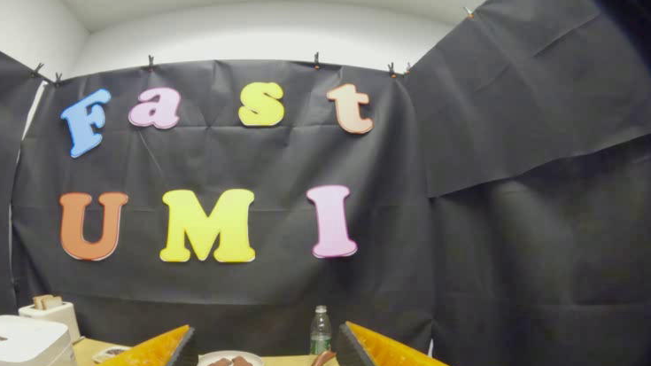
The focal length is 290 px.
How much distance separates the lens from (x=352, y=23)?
1.75 metres

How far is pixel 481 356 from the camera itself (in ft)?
2.34

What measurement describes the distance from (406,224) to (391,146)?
0.38m

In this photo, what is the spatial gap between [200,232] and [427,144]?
40.47 inches

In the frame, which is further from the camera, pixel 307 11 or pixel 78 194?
pixel 307 11

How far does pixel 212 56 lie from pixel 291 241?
1057 millimetres

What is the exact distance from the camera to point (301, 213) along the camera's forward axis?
104.7 centimetres

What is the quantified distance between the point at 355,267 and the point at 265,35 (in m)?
1.58

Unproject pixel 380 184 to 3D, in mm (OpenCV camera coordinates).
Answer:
(227, 4, 1156)

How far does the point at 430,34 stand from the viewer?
1.98 meters

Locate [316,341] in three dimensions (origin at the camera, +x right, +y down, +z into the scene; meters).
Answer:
(-0.003, 0.499, 0.686)

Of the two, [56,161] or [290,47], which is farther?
[290,47]

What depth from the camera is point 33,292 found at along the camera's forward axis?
23.15 inches

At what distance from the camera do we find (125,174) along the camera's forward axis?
908mm

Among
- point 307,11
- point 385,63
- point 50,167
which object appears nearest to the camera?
point 50,167

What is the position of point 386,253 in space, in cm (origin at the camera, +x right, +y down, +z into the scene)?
(25.0, 30.1, 107.6)

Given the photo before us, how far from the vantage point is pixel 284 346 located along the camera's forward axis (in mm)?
873

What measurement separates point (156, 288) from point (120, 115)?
842 mm

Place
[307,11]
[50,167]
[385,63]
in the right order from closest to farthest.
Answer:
[50,167] < [385,63] < [307,11]

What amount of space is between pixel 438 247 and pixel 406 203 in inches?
9.83

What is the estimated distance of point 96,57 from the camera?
4.416 ft

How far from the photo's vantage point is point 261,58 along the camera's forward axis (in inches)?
50.15

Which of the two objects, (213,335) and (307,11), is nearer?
(213,335)
